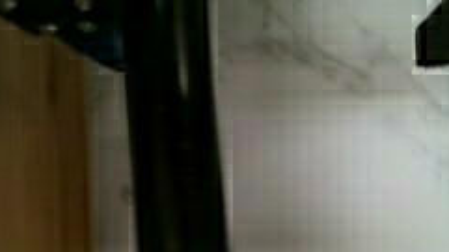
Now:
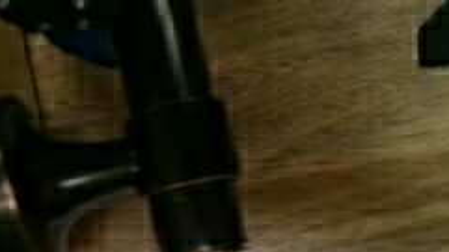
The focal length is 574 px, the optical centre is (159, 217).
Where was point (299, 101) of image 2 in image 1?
out of view
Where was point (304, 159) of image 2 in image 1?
out of view
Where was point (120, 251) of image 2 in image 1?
out of view
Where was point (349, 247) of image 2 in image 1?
out of view
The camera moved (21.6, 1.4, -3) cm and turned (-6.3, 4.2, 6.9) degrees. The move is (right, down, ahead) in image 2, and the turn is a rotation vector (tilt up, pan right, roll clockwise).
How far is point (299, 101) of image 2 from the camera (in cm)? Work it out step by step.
In image 1: out of view, so can't triangulate
Depth by eye ≈ 20.1 cm
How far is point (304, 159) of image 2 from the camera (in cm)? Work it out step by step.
In image 1: out of view, so can't triangulate
Depth by eye ≈ 20.0 cm
